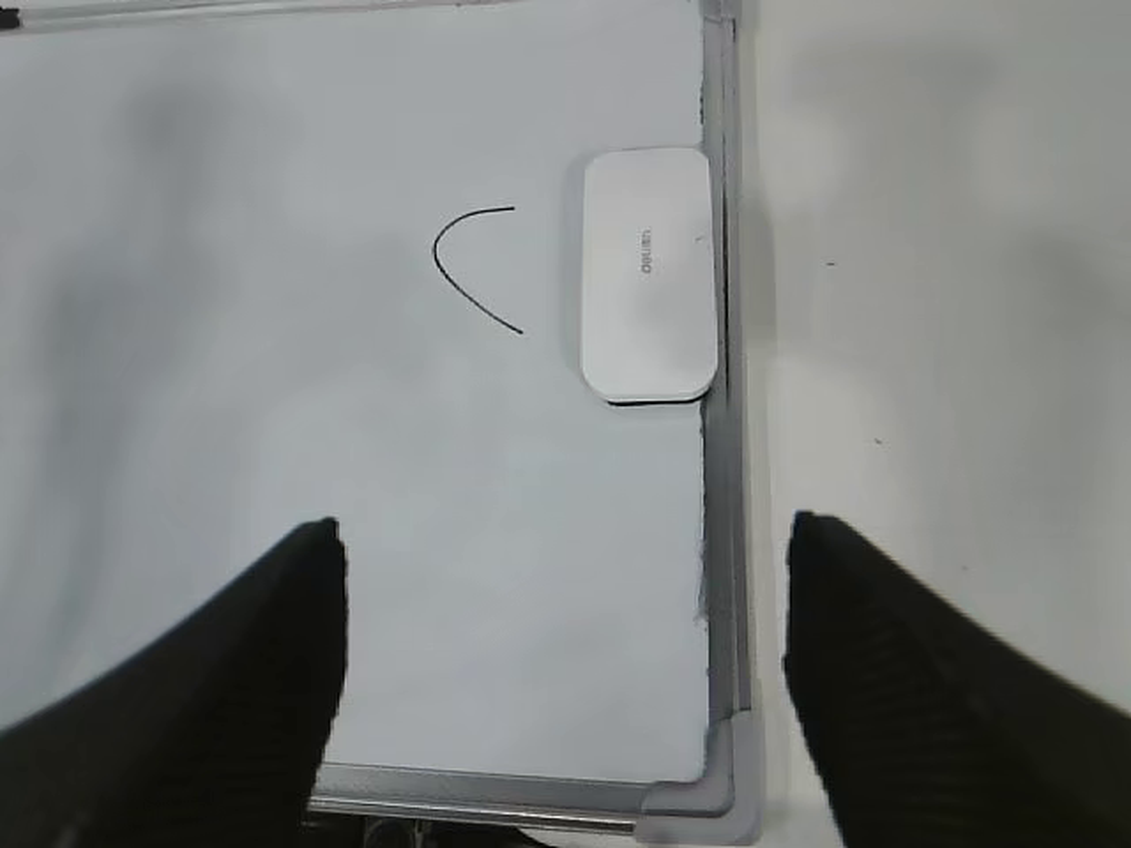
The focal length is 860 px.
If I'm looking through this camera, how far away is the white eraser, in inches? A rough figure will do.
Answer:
15 inches
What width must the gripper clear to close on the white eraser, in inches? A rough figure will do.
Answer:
2 inches
